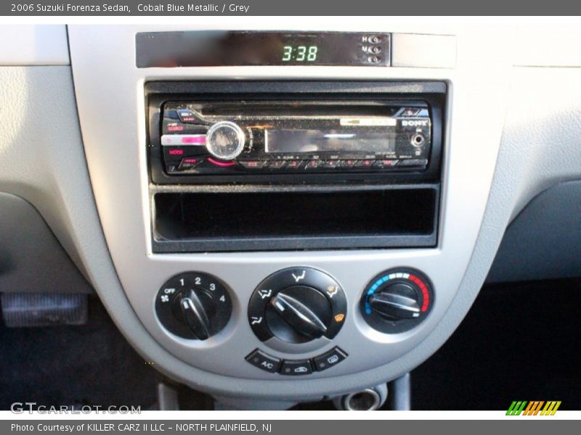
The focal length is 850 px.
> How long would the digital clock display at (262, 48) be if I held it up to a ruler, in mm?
150mm
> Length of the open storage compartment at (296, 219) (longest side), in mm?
188mm
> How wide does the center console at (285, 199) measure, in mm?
252mm
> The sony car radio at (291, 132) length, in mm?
179mm
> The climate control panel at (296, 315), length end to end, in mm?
177mm
